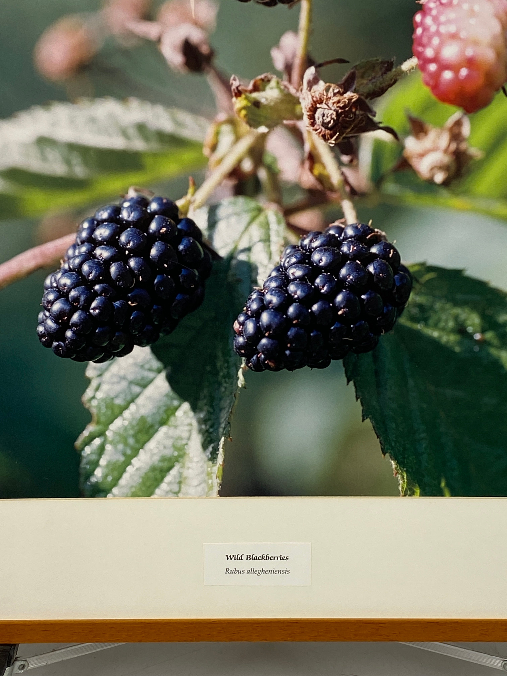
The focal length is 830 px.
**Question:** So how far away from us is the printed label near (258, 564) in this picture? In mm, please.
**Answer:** 583

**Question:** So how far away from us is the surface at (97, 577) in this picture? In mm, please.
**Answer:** 586

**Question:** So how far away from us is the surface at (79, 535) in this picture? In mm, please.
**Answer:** 589

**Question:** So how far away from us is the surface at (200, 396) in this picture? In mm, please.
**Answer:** 578

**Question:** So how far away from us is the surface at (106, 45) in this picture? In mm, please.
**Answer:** 615

